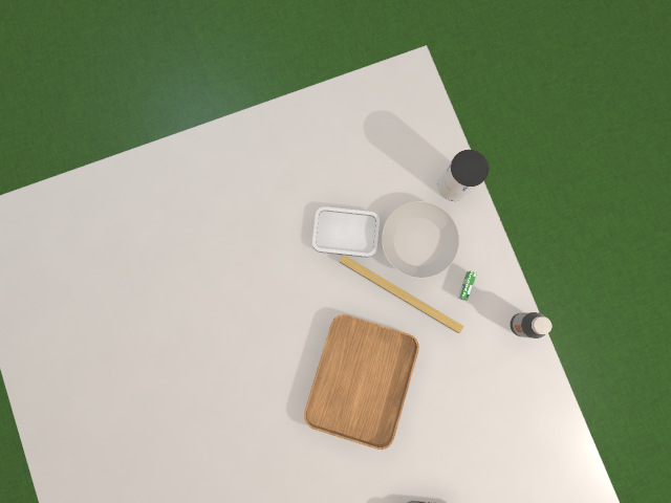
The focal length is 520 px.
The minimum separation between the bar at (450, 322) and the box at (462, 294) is 4 cm.
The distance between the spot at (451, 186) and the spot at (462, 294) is 20 cm.
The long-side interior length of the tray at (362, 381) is 20 cm.
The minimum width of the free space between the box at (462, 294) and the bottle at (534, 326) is 9 cm.
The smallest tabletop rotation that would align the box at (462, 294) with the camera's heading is 18°.
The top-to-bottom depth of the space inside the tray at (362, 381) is 2 cm.
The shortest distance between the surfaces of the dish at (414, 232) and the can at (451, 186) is 3 cm.
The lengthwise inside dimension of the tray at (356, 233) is 11 cm.
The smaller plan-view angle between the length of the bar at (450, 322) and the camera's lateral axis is 31°.
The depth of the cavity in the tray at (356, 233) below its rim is 1 cm.
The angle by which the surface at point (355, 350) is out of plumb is 90°.
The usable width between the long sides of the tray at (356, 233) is 7 cm.
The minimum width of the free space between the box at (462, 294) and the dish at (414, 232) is 4 cm.
